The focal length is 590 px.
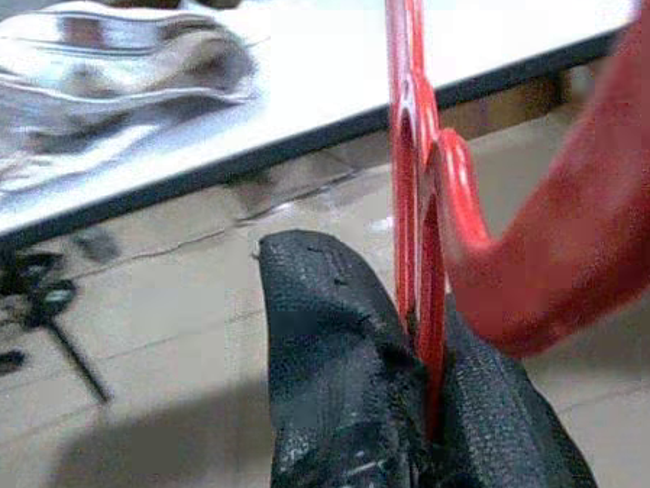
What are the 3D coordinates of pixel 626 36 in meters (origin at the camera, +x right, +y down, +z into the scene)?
(0.024, -0.017, 0.046)

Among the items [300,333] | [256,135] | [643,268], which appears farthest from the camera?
[256,135]

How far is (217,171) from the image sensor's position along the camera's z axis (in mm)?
461

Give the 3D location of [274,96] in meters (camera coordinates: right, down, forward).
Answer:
(-0.046, -0.134, 0.541)

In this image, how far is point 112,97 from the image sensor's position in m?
0.544

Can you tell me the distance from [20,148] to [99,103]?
8.9 centimetres

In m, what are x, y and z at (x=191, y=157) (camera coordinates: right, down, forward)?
(-0.106, -0.069, 0.478)

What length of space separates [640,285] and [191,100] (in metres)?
0.559

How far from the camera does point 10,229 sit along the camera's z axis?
480 mm

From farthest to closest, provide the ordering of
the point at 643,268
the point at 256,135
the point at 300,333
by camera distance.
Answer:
the point at 256,135, the point at 300,333, the point at 643,268

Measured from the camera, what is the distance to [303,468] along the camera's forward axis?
59mm

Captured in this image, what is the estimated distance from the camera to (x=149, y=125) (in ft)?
1.855

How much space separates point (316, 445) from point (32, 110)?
555mm

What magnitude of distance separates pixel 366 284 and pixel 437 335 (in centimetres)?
1.2

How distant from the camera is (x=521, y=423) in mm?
63

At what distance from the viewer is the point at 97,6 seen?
20.37 inches

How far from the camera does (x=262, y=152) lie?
457mm

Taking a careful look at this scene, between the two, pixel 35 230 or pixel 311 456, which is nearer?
pixel 311 456

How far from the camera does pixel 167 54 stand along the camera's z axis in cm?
54.4

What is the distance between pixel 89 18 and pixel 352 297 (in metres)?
0.521

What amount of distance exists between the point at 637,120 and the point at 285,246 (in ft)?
0.169

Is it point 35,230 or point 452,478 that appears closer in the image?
point 452,478

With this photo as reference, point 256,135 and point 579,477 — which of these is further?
point 256,135
